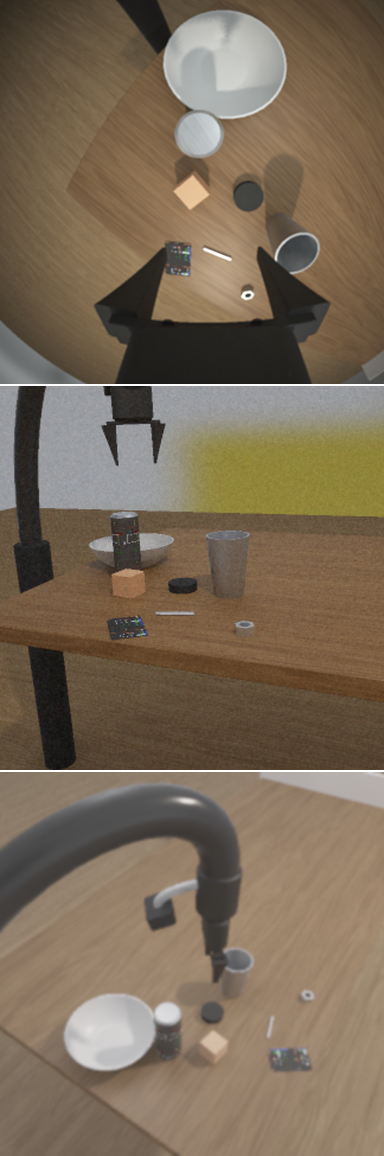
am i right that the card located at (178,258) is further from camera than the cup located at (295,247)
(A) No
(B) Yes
B
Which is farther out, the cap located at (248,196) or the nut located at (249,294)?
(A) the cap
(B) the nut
B
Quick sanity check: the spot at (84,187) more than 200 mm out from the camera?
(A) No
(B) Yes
B
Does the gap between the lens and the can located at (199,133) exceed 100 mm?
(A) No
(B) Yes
B
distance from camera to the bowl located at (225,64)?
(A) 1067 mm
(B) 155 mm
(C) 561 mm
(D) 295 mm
D
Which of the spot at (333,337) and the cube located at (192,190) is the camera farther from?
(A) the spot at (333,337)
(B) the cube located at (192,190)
A
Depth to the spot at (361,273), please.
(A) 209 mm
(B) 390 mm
B
